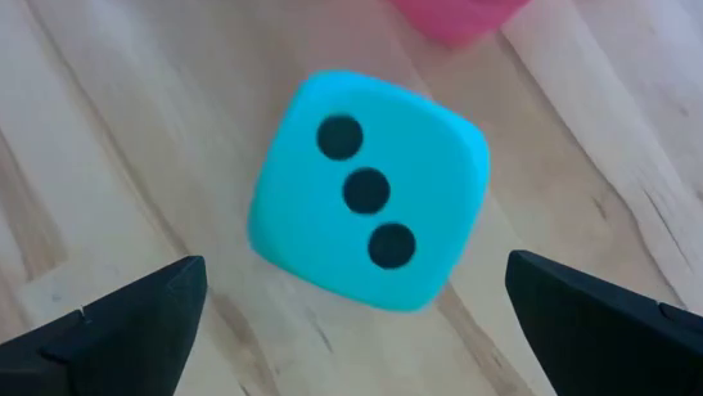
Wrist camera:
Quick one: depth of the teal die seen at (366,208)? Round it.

15 centimeters

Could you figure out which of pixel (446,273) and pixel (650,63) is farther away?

Pixel (650,63)

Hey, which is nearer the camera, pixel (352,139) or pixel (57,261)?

Pixel (352,139)

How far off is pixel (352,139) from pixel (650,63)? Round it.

18 centimeters

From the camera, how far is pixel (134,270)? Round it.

23 centimeters

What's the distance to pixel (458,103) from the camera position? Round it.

23 centimeters

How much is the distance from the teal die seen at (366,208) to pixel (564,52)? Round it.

16 centimeters

